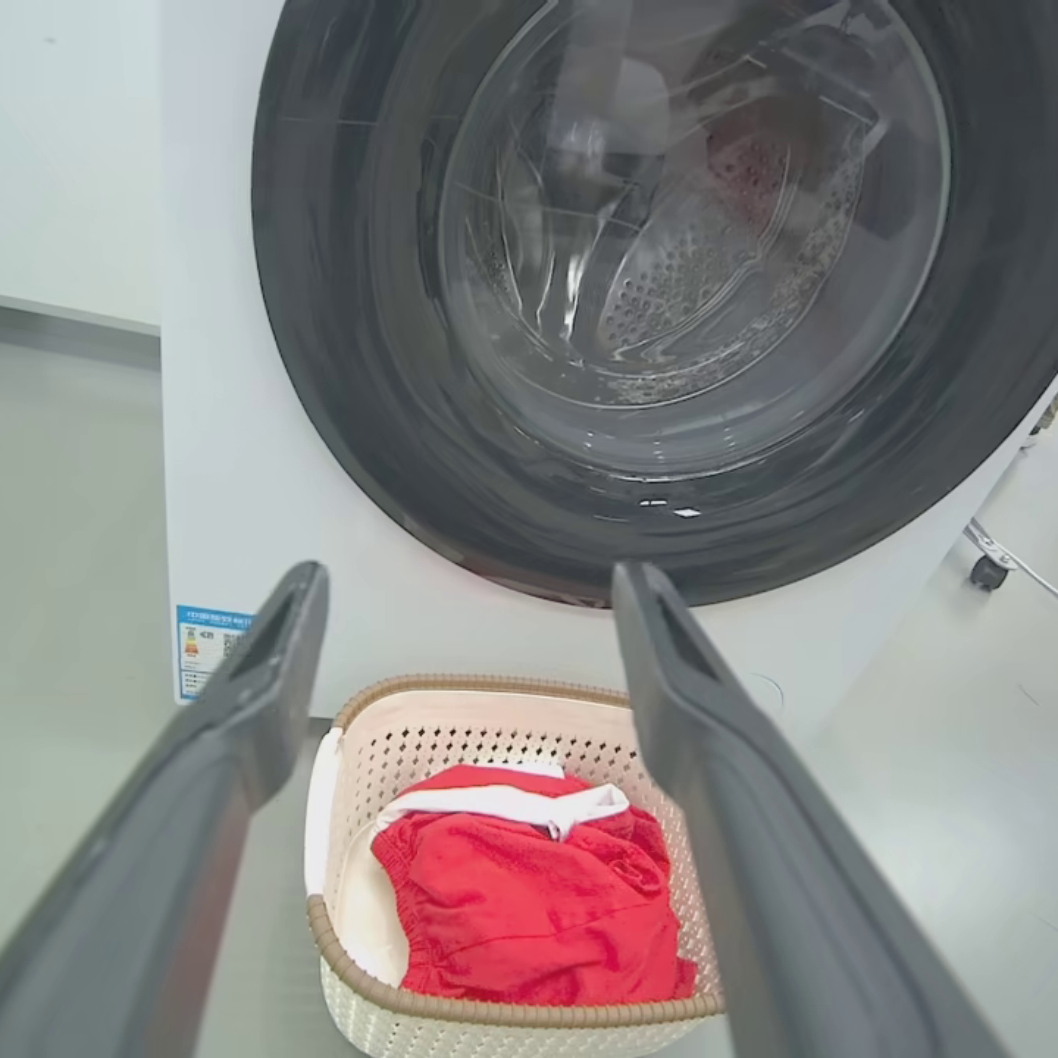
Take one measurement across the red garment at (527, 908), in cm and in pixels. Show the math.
Actual span ≈ 19.4 cm
Opposite edges: (399, 912), (669, 904)
Span in the image = sqrt((669 - 399)^2 + (912 - 904)^2) = 270 px
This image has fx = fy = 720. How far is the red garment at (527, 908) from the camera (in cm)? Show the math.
Depth = focal length * actual span / span in the image = 720 * 19.4 / 270 = 51.7 cm
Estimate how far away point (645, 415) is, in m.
0.514
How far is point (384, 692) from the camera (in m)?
0.548
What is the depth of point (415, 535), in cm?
51.1
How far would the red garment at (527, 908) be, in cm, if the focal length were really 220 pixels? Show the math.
Depth = focal length * actual span / span in the image = 220 * 19.4 / 270 = 15.8 cm
